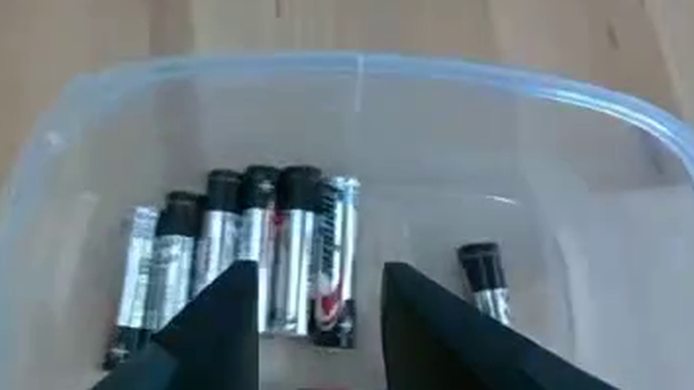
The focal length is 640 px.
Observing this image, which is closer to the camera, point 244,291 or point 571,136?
point 244,291

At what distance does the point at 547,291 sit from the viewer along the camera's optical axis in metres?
0.165

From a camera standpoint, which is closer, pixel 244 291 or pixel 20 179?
pixel 244 291

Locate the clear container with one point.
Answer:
[685,222]

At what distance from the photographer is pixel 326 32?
183 millimetres

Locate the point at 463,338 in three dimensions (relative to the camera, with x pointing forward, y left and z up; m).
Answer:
(0.079, -0.014, -0.017)

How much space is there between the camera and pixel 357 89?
0.585 feet

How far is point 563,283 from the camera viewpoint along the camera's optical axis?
16.6cm

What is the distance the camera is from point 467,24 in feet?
0.603

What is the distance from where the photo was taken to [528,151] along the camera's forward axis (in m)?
0.175

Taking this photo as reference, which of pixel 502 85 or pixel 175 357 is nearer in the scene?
pixel 175 357

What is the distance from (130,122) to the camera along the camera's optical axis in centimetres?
17.5

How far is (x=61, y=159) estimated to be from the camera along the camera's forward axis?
17.2 cm

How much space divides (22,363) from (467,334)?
0.421 ft

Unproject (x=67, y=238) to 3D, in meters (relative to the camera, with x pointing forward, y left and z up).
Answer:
(0.167, 0.076, -0.012)

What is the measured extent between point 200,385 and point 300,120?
0.388 ft

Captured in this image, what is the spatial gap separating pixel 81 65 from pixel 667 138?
0.162m

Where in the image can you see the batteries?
(224, 253)

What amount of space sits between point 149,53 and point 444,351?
137mm
